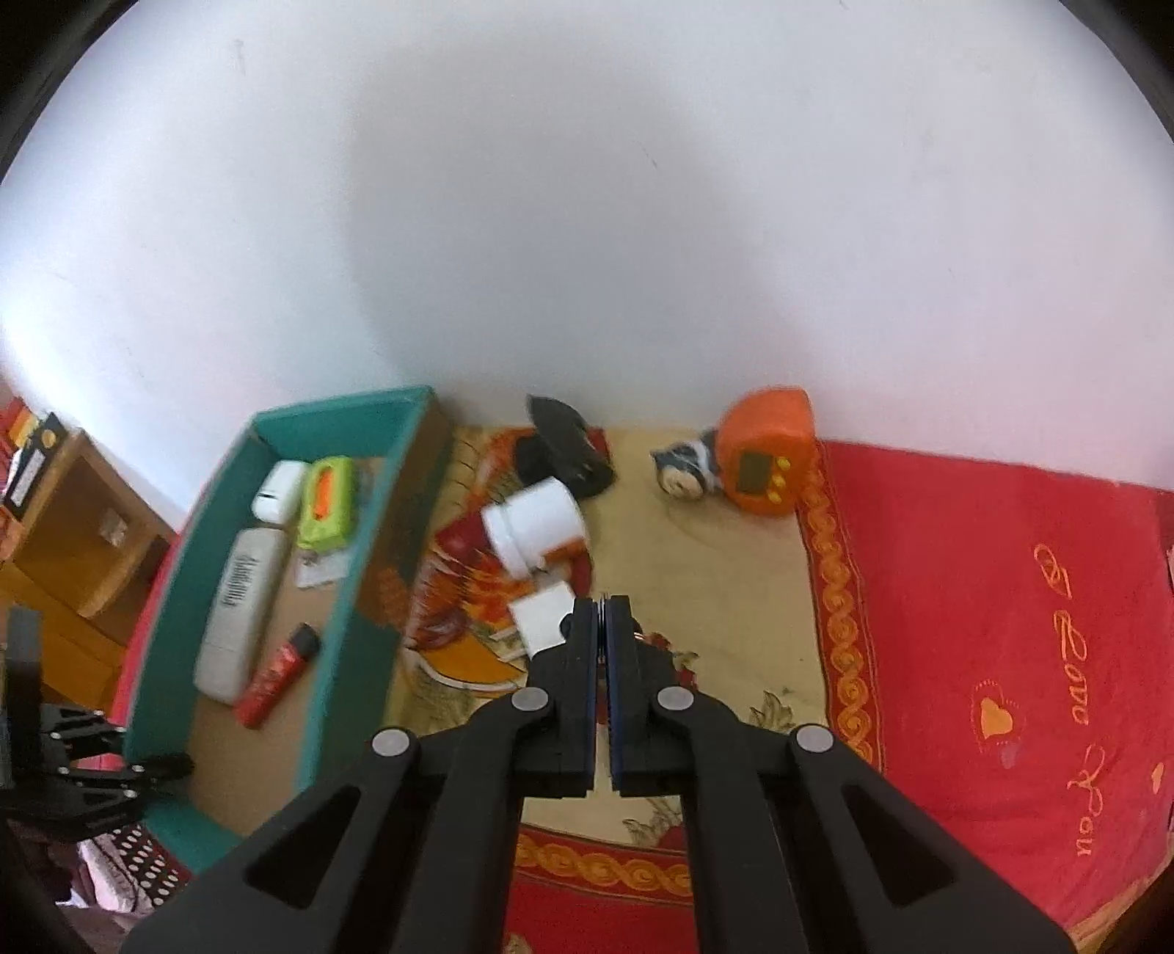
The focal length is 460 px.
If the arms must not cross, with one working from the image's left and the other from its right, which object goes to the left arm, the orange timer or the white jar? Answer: the white jar
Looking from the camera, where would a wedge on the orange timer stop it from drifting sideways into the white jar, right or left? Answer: left
